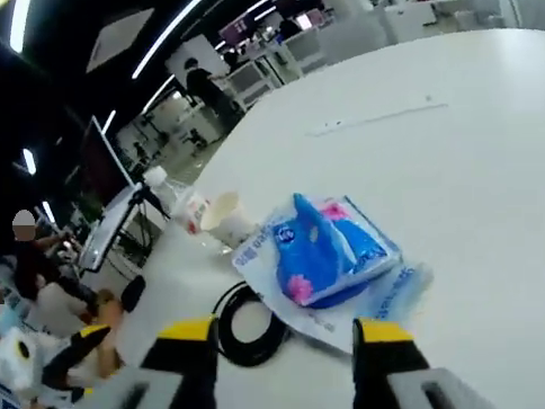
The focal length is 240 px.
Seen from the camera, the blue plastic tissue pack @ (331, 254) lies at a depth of 21.1 centimeters.
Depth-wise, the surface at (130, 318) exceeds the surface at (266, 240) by 14.8 centimeters.
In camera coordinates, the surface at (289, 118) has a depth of 65.2 centimeters.
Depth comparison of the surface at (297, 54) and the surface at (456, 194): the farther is the surface at (297, 54).
